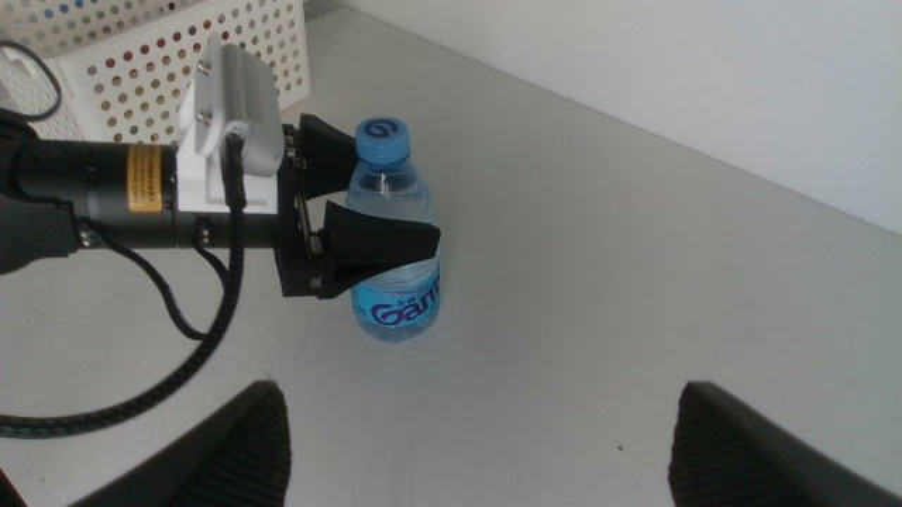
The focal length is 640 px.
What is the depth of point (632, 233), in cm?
56.3
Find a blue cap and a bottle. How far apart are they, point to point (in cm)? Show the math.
Blue cap: pixel (384, 135), depth ≈ 36.4 cm
Bottle: pixel (396, 300), depth ≈ 42.7 cm
Gap across the image ≈ 9.9 cm
Depth gap = 42.7 - 36.4 = 6.3 cm
Straight-line distance = √(gap across the image² + depth gap²) = √(9.9² + 6.3²) = 11.7 cm
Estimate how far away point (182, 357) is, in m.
0.456
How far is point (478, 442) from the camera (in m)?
0.408
